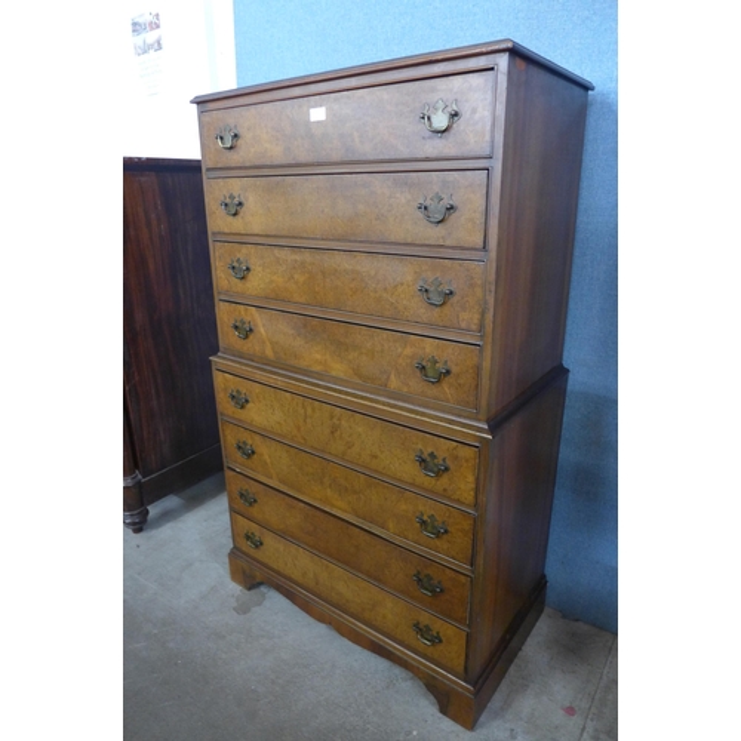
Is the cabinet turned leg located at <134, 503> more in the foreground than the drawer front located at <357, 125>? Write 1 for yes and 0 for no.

0

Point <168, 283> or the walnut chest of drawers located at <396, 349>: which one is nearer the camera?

The walnut chest of drawers located at <396, 349>

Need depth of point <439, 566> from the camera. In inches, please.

59.1 inches

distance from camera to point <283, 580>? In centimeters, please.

185.9 centimeters

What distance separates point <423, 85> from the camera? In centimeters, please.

125.9 centimeters

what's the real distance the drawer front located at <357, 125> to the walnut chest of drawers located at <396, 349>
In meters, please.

0.412 meters

